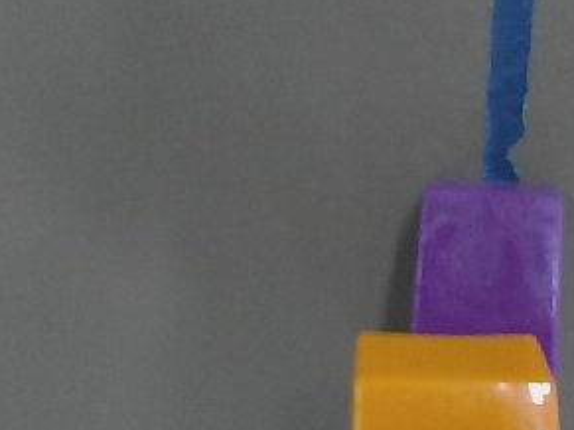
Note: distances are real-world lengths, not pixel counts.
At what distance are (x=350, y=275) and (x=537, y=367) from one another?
89 mm

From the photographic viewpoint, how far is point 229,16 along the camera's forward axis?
0.754 feet

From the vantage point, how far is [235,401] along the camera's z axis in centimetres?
24.4

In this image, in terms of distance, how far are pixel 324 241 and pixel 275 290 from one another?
1.8cm

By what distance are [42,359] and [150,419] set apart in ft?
0.109

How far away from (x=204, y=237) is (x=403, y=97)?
0.063 metres

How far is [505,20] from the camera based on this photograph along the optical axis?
0.213 metres

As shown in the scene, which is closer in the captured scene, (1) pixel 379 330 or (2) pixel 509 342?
(2) pixel 509 342

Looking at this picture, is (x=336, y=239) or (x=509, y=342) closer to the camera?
(x=509, y=342)

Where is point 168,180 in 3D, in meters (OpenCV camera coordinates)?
(-0.030, -0.009, 0.240)

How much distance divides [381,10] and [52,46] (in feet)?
0.287

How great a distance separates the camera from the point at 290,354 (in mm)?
238

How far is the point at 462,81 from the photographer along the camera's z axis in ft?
0.714

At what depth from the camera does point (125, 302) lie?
0.247 metres

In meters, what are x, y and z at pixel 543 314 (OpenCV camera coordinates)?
(0.056, 0.022, 0.200)

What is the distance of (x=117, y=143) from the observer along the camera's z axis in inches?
9.52

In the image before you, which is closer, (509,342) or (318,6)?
(509,342)

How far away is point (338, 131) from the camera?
22.7 centimetres

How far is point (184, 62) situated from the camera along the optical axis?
23.4 cm

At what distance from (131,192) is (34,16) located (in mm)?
53

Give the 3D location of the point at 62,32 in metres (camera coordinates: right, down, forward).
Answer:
(-0.059, -0.048, 0.241)
